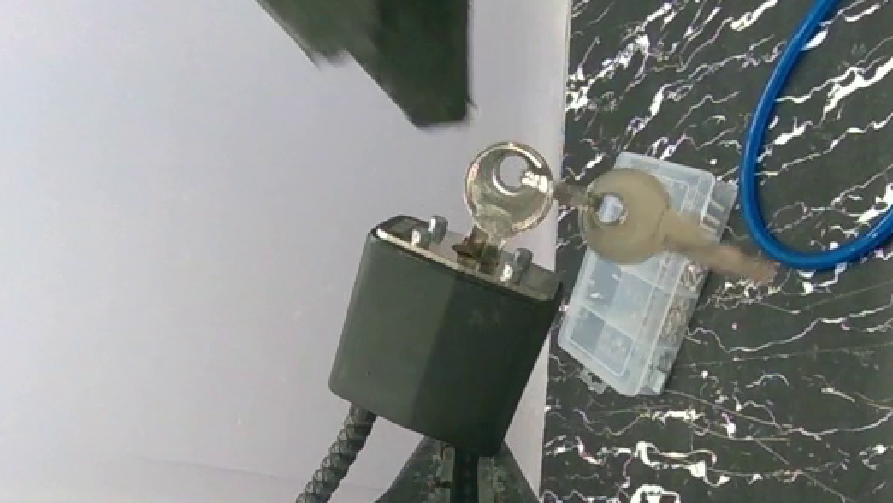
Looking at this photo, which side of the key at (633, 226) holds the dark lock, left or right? left
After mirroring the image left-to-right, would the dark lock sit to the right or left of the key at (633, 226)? right
